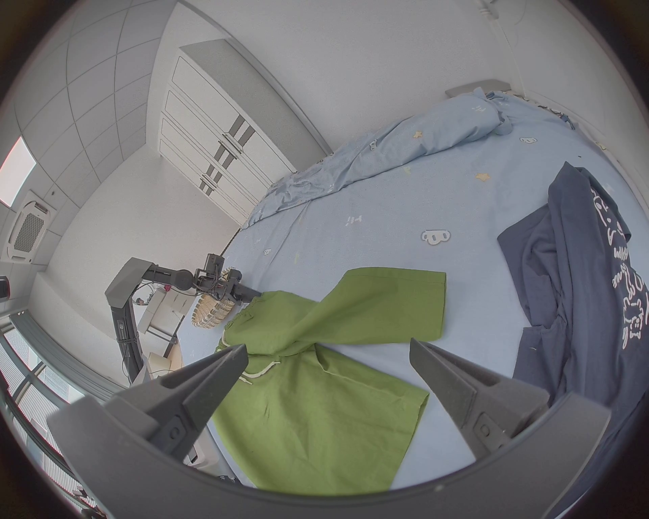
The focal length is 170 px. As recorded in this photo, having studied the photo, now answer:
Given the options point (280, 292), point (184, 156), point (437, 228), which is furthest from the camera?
point (184, 156)

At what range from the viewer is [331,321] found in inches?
9.85

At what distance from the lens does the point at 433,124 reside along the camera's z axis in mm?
403

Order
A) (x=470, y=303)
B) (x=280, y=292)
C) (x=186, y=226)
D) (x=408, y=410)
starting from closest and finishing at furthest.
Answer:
(x=408, y=410)
(x=470, y=303)
(x=280, y=292)
(x=186, y=226)

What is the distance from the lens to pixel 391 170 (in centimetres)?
50.7

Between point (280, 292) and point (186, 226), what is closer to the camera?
point (280, 292)

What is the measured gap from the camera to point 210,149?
1357mm

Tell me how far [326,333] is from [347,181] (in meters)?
0.545

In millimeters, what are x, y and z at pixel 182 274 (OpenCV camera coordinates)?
(-384, 39, 395)

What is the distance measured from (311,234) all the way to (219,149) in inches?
61.37

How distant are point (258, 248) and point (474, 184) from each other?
0.818 metres

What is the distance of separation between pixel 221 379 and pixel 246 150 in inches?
66.26

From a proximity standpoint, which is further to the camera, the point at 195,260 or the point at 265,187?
the point at 195,260

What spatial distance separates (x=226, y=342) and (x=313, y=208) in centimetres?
55.7

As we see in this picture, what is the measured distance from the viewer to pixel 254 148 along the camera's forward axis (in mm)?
1244

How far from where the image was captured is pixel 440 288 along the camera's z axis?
202 mm

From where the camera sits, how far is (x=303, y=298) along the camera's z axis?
0.389 metres

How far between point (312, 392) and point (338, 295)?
0.528 feet

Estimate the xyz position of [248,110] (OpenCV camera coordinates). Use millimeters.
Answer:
(-558, -1107, 993)

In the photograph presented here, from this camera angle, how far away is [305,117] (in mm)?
1340

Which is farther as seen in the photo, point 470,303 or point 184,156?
point 184,156

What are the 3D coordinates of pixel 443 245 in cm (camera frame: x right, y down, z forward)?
(20.4, -2.5, 26.0)

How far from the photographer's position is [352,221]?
46.4cm
